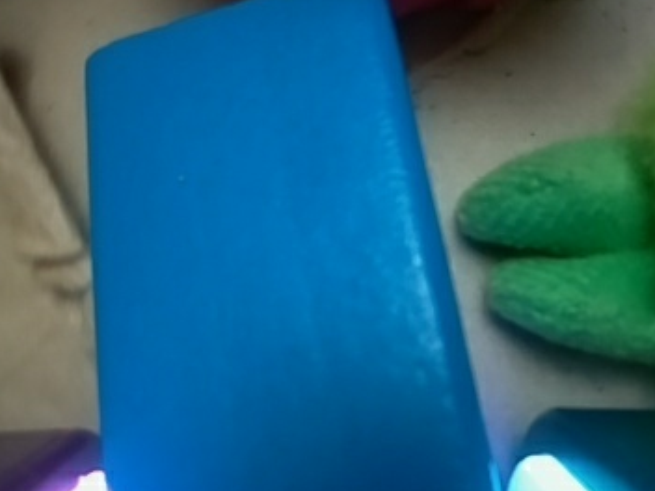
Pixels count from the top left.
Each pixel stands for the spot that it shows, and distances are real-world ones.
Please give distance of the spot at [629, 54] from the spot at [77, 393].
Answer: ~93 millimetres.
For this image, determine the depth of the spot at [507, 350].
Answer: ~81 millimetres.
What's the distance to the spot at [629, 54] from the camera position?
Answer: ~88 millimetres.
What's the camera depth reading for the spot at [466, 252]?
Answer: ~85 millimetres.
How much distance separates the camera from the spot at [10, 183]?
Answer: ~94 millimetres.
